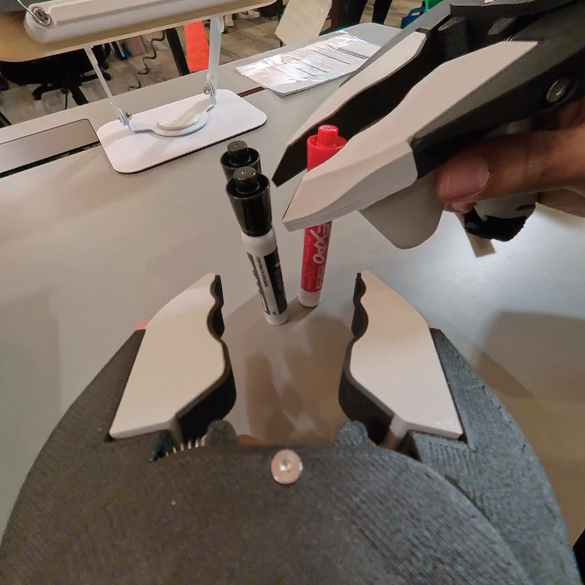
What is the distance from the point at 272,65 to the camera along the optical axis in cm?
51.0

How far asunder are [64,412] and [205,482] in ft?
0.622

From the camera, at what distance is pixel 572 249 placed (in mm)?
221

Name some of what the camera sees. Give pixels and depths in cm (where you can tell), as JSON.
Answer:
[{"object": "clear sleeve", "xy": [309, 64]}, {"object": "grey table", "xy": [84, 250], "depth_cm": 25.5}, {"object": "red marker", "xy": [315, 250], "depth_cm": 15.5}]

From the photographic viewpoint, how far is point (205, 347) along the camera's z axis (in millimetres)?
82

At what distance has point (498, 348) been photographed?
179 millimetres

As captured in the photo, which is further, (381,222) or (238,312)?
(238,312)

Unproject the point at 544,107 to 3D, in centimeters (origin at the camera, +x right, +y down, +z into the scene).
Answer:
(7.2, -5.3, 7.4)

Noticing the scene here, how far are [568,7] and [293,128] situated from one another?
33.9 centimetres

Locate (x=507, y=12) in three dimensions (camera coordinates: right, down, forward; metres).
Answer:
(0.071, -0.093, 0.086)

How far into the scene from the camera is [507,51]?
78 millimetres

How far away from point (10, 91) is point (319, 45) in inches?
144.26

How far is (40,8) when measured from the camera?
19.6cm

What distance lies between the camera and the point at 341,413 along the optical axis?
6.40 inches

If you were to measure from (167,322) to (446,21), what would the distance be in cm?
17.1

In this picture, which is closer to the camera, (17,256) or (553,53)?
(553,53)

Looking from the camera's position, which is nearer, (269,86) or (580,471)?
(580,471)

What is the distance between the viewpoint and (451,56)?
4.37 inches
